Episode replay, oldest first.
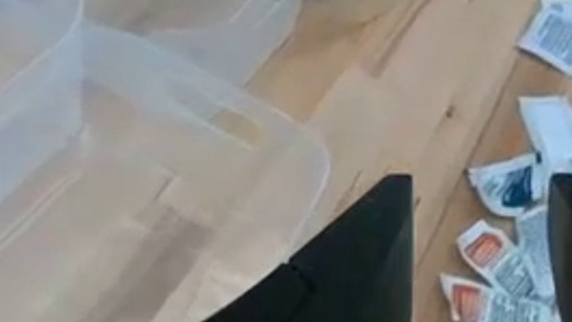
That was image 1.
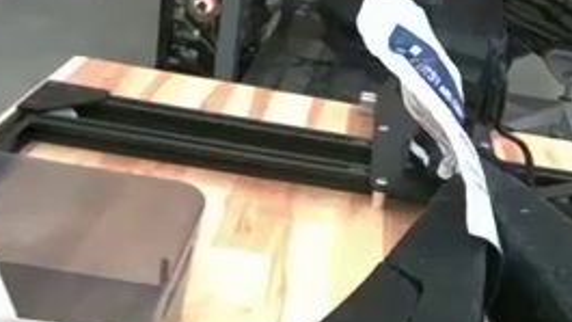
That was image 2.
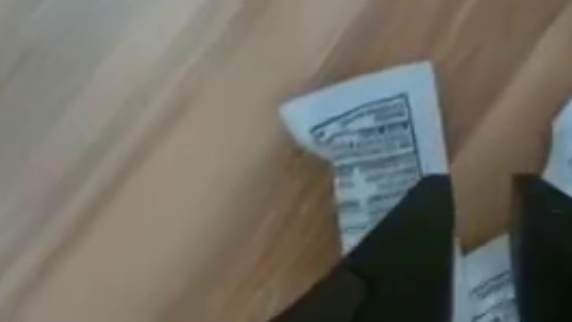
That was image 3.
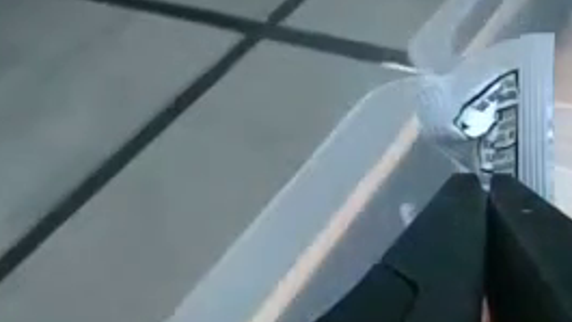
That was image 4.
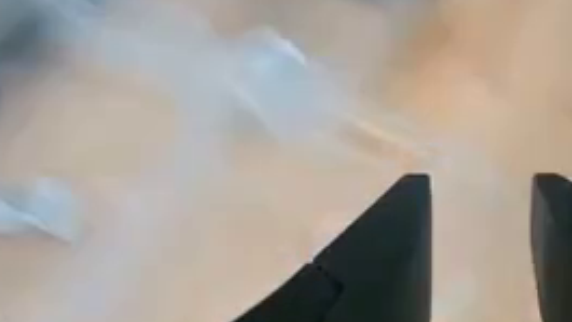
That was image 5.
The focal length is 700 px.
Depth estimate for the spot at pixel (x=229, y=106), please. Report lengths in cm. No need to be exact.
40cm
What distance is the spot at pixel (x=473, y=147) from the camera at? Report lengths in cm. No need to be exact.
39cm
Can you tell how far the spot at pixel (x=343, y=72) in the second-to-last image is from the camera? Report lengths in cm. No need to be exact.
188cm
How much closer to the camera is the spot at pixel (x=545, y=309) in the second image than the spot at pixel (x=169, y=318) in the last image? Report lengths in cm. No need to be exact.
27cm
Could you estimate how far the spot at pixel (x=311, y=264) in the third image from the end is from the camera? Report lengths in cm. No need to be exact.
14cm
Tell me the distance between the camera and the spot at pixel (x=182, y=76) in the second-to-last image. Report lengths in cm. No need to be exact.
212cm
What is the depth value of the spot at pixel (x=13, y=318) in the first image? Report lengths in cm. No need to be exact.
35cm
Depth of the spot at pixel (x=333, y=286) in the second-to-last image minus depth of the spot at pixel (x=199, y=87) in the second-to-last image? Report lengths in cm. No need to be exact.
-176cm
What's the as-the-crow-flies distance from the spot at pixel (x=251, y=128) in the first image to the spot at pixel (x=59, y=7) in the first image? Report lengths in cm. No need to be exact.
12cm
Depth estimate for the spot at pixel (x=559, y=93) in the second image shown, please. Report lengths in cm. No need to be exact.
244cm
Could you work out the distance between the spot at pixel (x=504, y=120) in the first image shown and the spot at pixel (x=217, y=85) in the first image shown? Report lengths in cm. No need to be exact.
20cm
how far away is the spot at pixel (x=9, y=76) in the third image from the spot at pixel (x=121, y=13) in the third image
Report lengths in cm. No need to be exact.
2cm
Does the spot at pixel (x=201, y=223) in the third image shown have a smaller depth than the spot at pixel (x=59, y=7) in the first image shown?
yes
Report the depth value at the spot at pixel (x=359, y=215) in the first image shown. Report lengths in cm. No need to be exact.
9cm
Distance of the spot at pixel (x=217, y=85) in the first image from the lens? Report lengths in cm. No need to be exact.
34cm
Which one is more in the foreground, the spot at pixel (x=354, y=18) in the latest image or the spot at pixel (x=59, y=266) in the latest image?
the spot at pixel (x=59, y=266) in the latest image
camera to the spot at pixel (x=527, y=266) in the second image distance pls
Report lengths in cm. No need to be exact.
7cm
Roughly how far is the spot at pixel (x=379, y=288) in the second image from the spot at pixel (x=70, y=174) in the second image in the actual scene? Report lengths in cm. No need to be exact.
50cm
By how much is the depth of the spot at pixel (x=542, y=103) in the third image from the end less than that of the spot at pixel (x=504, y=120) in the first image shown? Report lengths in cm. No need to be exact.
30cm
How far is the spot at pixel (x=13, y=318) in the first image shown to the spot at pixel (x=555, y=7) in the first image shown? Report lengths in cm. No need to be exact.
41cm
